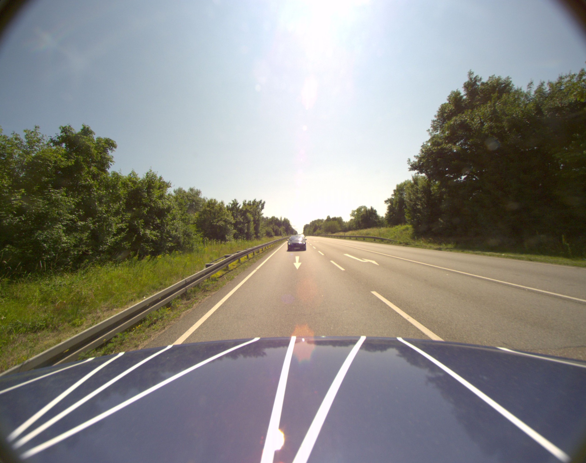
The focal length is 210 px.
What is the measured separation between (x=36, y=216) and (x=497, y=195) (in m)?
21.0

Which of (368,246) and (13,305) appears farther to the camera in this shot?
(368,246)

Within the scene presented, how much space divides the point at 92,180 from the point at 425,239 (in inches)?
976

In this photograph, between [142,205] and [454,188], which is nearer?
[142,205]

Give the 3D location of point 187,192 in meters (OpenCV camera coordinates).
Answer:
(-26.72, -10.23, 51.39)

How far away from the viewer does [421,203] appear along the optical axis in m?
21.6

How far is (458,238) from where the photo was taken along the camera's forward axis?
1719 cm

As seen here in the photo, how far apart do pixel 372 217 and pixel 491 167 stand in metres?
60.4

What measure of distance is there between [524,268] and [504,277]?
2.18m

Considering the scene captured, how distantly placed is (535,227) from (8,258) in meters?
21.7

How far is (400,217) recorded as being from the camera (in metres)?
47.5

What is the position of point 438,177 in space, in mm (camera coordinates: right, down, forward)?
(12807, -5040, 18312)

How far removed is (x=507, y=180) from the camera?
12.9 m

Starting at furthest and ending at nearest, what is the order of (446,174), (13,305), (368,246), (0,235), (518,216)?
(368,246) > (446,174) > (518,216) > (0,235) > (13,305)

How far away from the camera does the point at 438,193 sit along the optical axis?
64.0 feet

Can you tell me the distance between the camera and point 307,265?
1039 cm

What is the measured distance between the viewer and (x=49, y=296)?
5.07 metres

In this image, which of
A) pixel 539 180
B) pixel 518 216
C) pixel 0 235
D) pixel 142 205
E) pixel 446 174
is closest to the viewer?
pixel 0 235

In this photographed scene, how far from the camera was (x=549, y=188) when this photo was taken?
36.6 feet

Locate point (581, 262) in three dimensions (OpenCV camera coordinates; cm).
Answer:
(1137, 114, 813)

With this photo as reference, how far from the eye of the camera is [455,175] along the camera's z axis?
18.4 meters

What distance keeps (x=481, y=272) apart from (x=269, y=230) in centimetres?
4658

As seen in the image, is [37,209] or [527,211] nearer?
[37,209]
